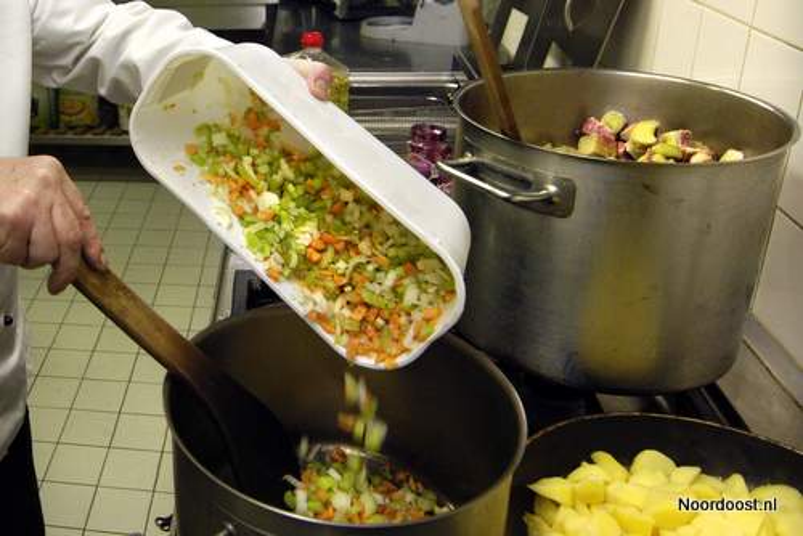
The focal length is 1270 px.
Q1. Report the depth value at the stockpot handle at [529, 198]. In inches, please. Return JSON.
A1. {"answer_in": 48.1}

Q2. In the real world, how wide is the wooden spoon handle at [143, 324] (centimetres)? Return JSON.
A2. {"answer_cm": 3.1}

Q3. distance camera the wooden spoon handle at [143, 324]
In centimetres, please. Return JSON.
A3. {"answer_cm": 116.2}

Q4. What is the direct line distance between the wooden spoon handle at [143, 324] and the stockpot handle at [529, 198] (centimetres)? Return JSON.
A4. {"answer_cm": 38.2}

